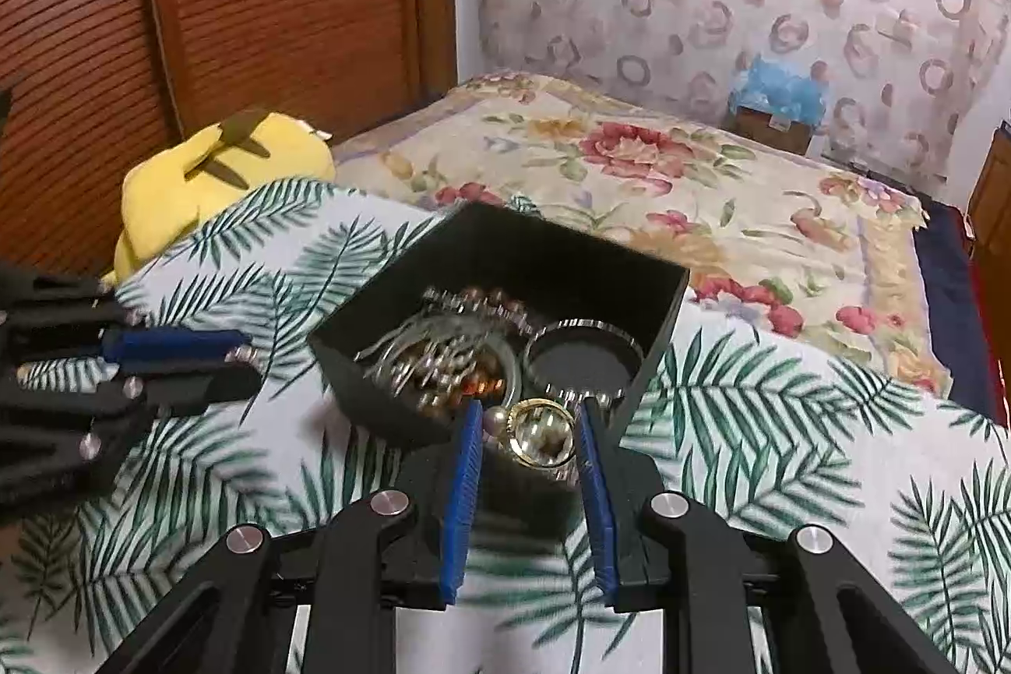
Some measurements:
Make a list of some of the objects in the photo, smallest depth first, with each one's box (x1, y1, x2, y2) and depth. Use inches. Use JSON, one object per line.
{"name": "silver bracelet", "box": [522, 319, 644, 412], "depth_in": 9.7}
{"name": "black box", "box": [309, 202, 689, 449], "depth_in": 10.2}
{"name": "silver bracelet", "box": [422, 287, 540, 337], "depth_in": 10.5}
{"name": "yellow plush toy", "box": [114, 110, 335, 282], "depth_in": 19.7}
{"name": "floral bed", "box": [336, 74, 950, 397], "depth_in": 31.6}
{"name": "brown cardboard box", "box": [725, 107, 814, 156], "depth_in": 60.1}
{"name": "blue plastic bag", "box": [729, 56, 826, 128], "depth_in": 62.7}

